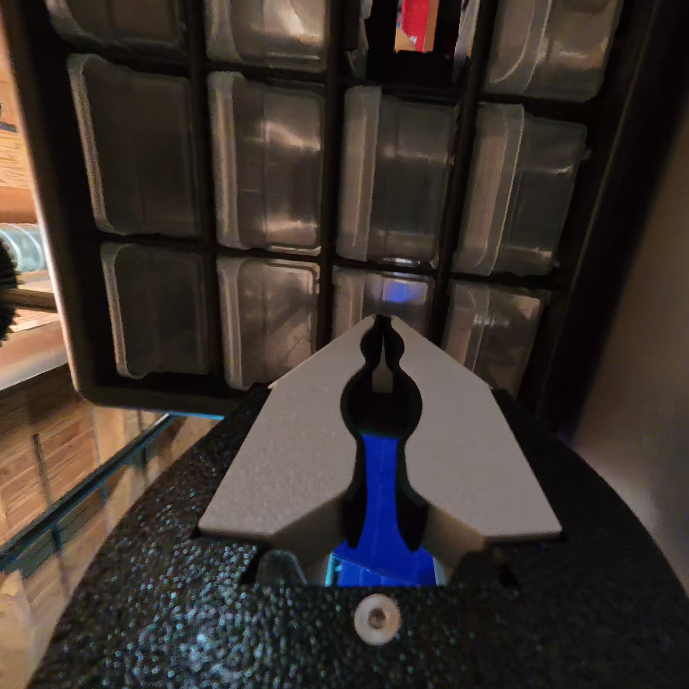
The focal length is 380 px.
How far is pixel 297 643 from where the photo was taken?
4.7 cm

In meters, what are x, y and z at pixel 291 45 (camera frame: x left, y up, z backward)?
(0.016, 0.097, -0.131)

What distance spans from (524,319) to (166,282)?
14.6 centimetres

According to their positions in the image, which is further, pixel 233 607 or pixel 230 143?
pixel 230 143

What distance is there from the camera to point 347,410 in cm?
9.6

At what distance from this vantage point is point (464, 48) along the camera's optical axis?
0.451ft

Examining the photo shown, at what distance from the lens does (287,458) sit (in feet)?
0.257

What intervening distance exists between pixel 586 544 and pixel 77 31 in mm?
192

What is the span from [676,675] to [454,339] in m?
0.117

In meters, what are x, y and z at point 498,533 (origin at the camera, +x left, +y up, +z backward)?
(-0.026, -0.032, -0.061)

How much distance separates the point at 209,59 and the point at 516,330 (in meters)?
0.147

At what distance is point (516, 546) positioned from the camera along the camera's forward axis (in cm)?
5.9

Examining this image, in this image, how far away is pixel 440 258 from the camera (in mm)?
144

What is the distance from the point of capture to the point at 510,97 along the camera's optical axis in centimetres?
12.4

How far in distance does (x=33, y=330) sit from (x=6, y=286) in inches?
48.77

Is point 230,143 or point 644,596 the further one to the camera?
point 230,143

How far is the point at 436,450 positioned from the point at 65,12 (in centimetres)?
16.7

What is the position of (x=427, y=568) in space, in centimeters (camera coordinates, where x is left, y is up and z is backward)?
(-5.4, -14.5, -23.4)

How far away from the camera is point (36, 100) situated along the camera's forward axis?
0.138 metres

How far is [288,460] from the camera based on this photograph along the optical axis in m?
0.078
